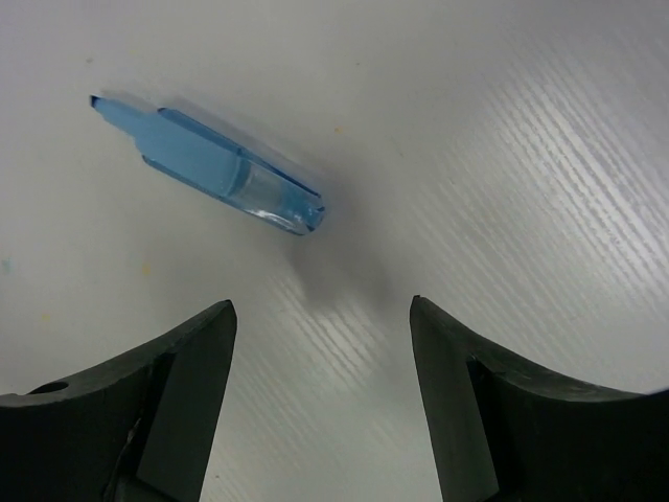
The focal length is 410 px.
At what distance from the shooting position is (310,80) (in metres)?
0.165

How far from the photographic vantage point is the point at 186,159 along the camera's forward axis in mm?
171

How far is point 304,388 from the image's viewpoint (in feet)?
0.637

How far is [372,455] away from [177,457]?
0.399 feet

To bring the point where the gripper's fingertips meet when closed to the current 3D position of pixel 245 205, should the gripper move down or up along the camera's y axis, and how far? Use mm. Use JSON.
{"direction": "up", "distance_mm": 40}

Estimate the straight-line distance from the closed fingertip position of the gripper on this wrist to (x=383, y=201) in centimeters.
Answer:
5.1

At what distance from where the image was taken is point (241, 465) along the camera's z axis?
211mm

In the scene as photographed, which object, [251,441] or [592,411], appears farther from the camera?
[251,441]

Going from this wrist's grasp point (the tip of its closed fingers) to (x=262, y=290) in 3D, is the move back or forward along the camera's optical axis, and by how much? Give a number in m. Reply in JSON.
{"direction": "forward", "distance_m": 0.039}

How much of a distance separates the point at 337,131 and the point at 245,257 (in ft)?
0.226

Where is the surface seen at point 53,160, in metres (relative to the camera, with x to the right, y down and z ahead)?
(-0.137, -0.045, 0.198)

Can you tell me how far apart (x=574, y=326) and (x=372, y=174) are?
0.331 feet

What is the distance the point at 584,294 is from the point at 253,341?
0.468 feet

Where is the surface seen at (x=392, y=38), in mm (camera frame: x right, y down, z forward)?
(21, -82, 156)

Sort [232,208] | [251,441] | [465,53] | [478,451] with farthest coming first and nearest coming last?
[251,441]
[232,208]
[465,53]
[478,451]

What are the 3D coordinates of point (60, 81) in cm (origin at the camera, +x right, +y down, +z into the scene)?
(-12.8, -8.0, 18.9)

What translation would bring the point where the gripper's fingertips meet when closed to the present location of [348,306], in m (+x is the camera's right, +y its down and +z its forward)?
(0.010, 0.004, 0.032)

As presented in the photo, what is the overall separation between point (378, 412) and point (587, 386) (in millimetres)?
130

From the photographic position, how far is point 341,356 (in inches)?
7.35

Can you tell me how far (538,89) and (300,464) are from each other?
0.196 metres

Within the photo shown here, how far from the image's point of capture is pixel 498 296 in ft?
0.547

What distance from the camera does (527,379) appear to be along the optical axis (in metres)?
0.076

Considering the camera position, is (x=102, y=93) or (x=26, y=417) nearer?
(x=26, y=417)

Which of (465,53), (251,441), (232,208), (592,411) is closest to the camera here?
(592,411)

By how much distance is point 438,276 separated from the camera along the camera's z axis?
17.0 centimetres

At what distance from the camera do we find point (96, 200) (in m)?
0.198

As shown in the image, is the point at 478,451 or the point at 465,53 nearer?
the point at 478,451
